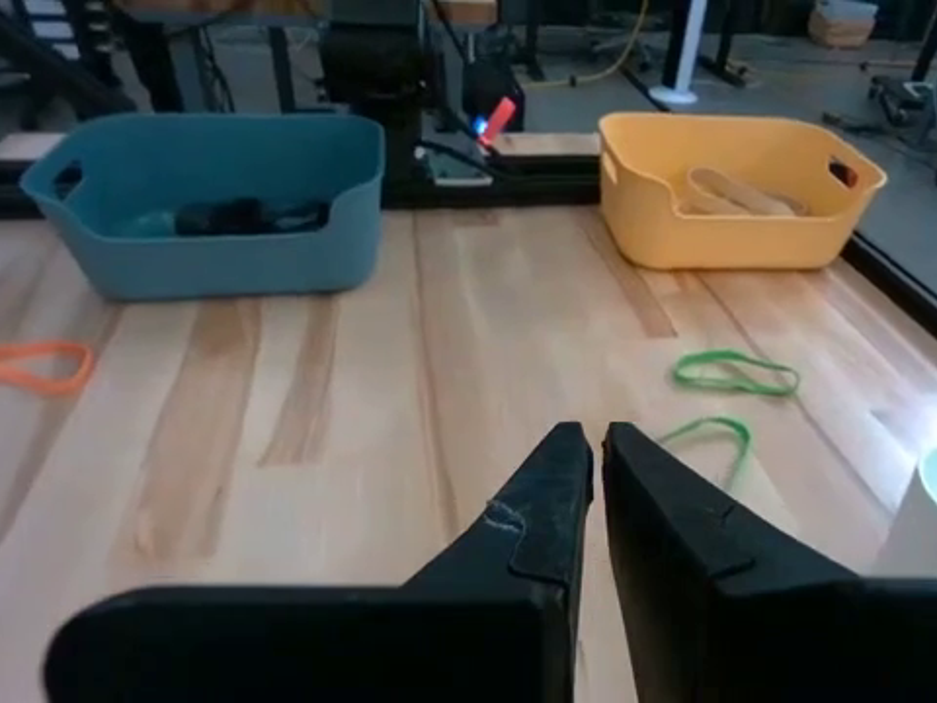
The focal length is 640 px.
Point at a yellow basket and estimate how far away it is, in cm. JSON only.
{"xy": [783, 155], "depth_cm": 56.0}
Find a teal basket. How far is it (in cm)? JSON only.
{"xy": [153, 163], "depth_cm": 46.5}
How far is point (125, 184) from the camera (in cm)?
45.7
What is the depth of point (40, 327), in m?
0.381
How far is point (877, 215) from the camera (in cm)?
264.7
